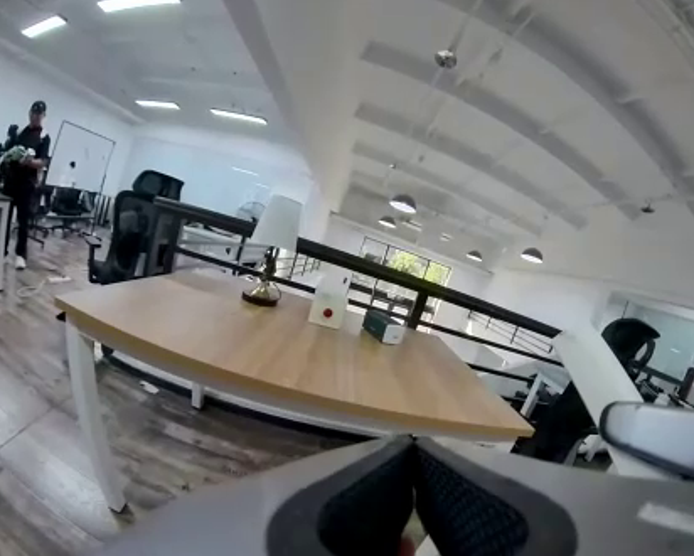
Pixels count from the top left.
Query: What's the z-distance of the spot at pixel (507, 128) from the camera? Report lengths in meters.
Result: 3.22
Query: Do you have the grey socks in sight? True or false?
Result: False
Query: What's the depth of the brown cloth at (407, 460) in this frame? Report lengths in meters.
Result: Brown cloth not found
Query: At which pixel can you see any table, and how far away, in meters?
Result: (282, 354), 0.59 meters
